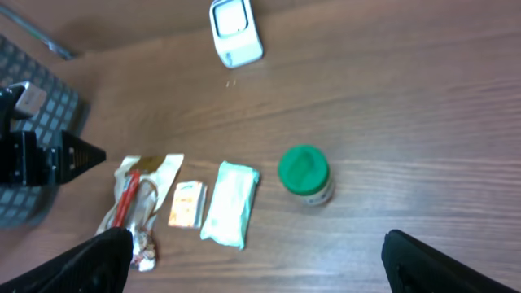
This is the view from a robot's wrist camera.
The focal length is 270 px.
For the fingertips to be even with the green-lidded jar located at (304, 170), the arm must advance 224mm.
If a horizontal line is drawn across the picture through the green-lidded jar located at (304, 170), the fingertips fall below it.
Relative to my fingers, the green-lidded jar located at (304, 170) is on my right.
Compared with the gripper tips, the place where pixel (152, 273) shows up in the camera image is lower.
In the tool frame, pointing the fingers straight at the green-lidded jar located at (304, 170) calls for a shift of 58mm right and 99mm down.
